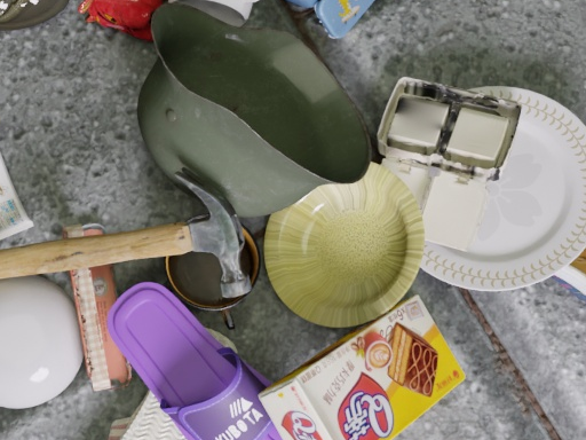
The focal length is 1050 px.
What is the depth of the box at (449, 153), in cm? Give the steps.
Edge pixels: (480, 92), (430, 243)
Real size ≈ 17.5 cm
Size in pixels = √((480 - 430)² + (243 - 92)²) = 159 px
Distance = focal length · real size / size in pixels = 1050 · 17.5 / 159 = 115.6 cm
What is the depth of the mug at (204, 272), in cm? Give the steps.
Edge pixels: (169, 285), (260, 250)
Real size ≈ 10.6 cm
Size in pixels = √((260 - 169)² + (285 - 250)²) = 97 px
Distance = focal length · real size / size in pixels = 1050 · 10.6 / 97 = 114.7 cm
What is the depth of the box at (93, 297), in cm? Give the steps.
Edge pixels: (80, 225), (110, 389)
Real size ≈ 18.2 cm
Size in pixels = √((110 - 80)² + (389 - 225)²) = 167 px
Distance = focal length · real size / size in pixels = 1050 · 18.2 / 167 = 114.4 cm
